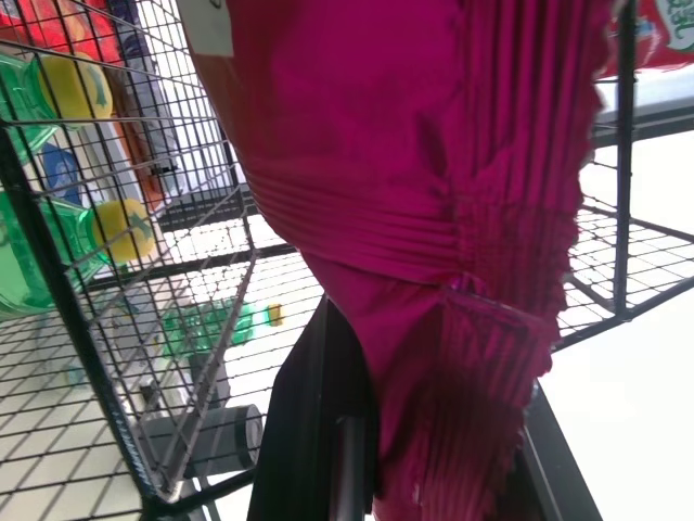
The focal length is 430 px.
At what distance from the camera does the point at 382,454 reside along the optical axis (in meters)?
0.068

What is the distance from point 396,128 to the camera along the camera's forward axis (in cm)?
6.2

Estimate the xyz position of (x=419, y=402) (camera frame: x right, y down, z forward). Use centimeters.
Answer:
(1.2, 2.2, 6.6)

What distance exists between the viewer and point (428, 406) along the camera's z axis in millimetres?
66

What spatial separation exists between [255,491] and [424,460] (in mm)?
26

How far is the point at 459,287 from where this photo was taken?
0.063 metres

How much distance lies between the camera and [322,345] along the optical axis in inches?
2.82

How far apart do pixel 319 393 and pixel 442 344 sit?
0.020m

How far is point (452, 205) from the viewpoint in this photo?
0.061m

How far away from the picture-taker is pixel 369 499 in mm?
62

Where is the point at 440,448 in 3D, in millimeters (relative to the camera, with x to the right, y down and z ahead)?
(15, 28, 64)

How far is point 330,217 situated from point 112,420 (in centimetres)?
9.5

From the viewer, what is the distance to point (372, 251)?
0.066 meters

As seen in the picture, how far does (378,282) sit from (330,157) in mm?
21

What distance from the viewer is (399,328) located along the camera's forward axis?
67 millimetres

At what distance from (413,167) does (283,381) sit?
0.040m

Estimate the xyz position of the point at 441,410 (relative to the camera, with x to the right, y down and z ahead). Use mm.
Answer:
(15, 23, 65)

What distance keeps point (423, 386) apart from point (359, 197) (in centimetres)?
3.1
